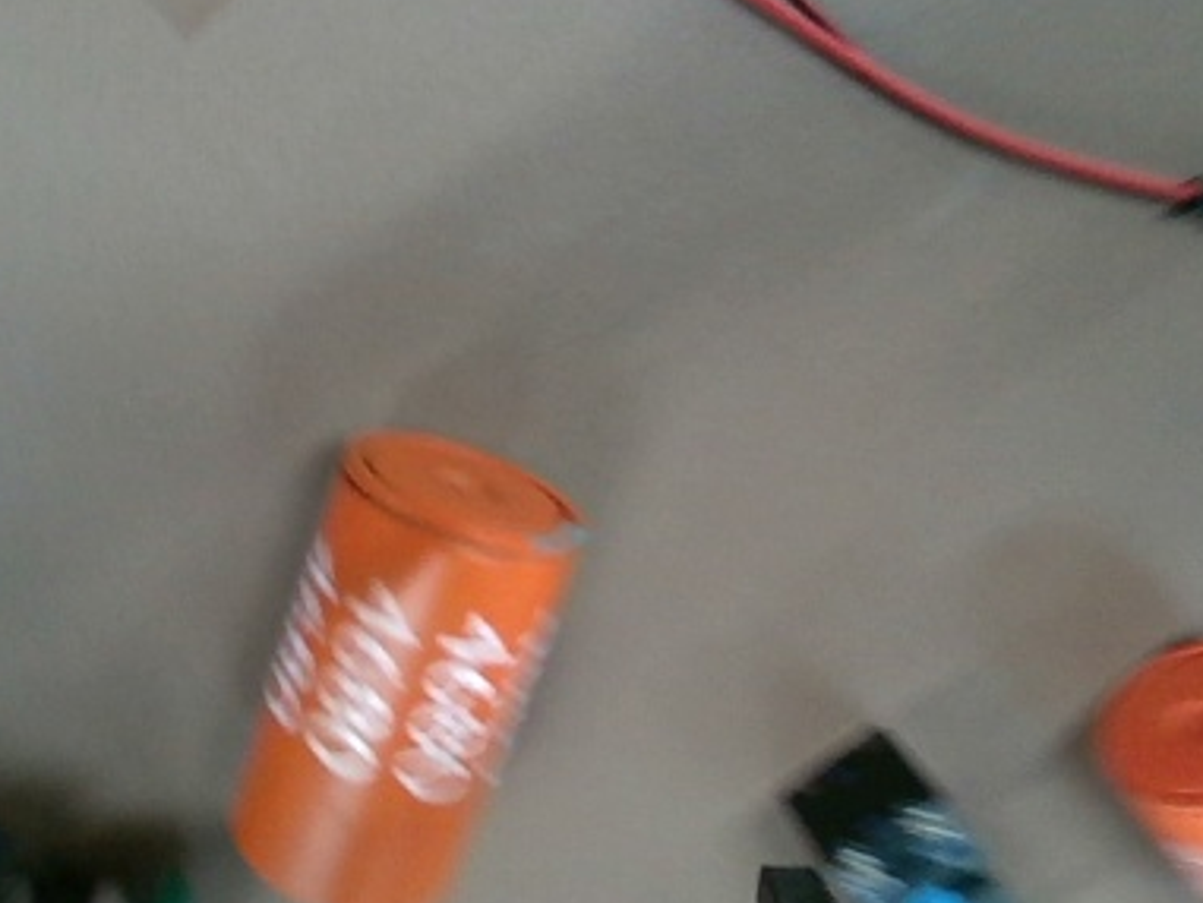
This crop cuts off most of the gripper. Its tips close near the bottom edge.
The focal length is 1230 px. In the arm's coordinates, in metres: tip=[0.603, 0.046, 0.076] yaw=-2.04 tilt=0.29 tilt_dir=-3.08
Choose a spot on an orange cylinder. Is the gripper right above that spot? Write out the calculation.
Orange cylinder: at (408, 677)
Spot straight below the gripper: (376, 705)
Gap right in the picture ≈ 0.005 m
Gap up in the picture ≈ 0.005 m
Picture right, in the arm's axes = (cos(yaw), sin(yaw)) = (cos(-2.04), sin(-2.04)) = (-0.452, -0.892)
Picture up, in the arm's axes = (-sin(yaw), cos(yaw)) = (0.892, -0.452)
Move = gap right · picture right + gap up · picture up = 0.005 · (-0.452, -0.892) + 0.005 · (0.892, -0.452) = (0.002, -0.007) m
Goal = tip + move = (0.603, 0.046) + (0.002, -0.007) = (0.605, 0.039) m
Distance to move = √(0.002² + (-0.007)²) = 0.007 m
Lined up (within 0.02 m)? 0.007 < 0.02, so yes
